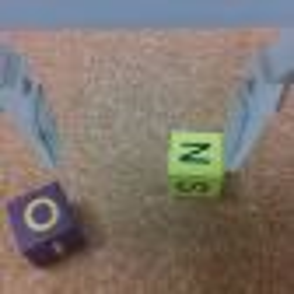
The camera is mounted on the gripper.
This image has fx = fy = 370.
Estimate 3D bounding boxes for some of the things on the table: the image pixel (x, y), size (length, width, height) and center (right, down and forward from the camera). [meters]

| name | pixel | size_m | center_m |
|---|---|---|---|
| yellow-green letter cube | [194, 159] | [0.036, 0.035, 0.035] | [0.033, 0.014, 0.256] |

